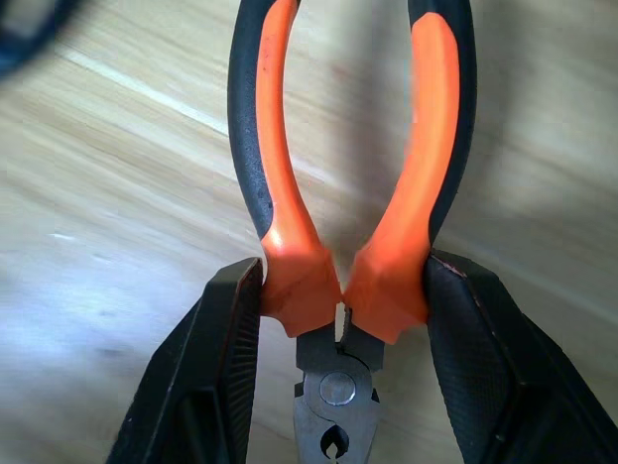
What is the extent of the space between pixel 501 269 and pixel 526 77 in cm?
5.9

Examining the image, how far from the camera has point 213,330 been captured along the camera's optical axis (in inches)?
2.68

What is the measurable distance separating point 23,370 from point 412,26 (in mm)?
160

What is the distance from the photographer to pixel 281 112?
0.085m

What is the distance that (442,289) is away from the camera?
0.084 meters

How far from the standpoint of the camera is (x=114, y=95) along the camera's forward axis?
132mm

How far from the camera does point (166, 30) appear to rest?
0.432 feet

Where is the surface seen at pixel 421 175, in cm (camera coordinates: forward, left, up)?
(8.4, -2.4, 1.2)

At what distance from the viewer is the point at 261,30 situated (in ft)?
0.273

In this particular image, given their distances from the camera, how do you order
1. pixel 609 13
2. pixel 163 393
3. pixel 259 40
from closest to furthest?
pixel 163 393
pixel 259 40
pixel 609 13

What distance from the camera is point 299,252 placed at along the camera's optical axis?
3.36 inches

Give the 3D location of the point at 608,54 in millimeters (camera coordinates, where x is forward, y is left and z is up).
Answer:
(119, -91, 54)

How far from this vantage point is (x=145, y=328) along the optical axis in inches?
5.11

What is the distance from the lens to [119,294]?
131 mm

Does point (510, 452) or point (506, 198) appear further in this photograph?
point (506, 198)

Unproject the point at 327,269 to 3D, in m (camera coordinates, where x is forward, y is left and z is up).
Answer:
(0.087, -0.004, -0.008)

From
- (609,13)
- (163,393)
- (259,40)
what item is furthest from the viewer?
(609,13)

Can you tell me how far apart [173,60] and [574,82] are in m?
0.128

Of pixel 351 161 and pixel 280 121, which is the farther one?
pixel 351 161

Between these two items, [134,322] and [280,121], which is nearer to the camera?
[280,121]

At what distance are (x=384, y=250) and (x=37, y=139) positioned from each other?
0.418 ft

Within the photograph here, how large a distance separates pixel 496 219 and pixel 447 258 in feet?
0.148

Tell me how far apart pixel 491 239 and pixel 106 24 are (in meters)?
0.148
